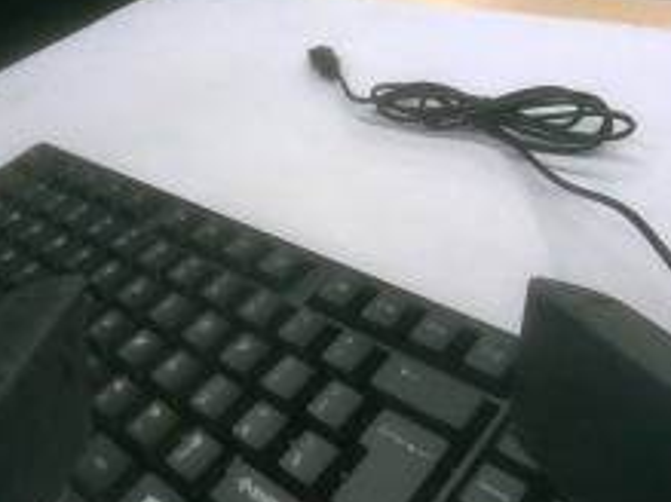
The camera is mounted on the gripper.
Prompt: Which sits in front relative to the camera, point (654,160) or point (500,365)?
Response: Point (500,365)

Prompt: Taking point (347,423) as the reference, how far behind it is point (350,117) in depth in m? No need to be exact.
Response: 0.18 metres

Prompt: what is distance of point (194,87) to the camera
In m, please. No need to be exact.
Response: 0.43 metres

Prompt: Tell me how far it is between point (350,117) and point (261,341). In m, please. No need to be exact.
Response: 0.19 metres

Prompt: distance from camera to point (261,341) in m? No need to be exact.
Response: 0.23 metres

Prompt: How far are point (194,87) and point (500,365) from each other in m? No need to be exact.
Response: 0.30 metres

